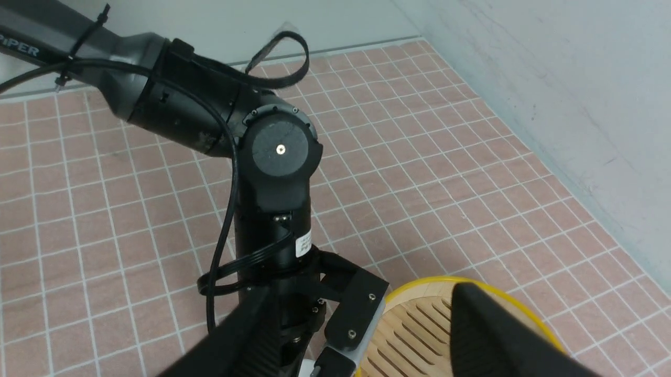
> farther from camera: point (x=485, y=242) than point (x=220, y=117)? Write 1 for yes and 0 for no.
1
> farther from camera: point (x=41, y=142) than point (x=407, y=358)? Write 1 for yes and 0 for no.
1
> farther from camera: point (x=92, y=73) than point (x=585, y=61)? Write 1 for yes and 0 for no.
0
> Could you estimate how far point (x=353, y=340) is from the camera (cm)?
The depth of point (x=353, y=340) is 34.8 cm.
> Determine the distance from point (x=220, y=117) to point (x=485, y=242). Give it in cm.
Measured in 3D, the distance from point (x=220, y=117) to point (x=485, y=242) is 45.7 cm.
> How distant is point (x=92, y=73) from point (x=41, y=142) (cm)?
The vector from point (x=41, y=142) to point (x=92, y=73) has a length of 48.7 cm.
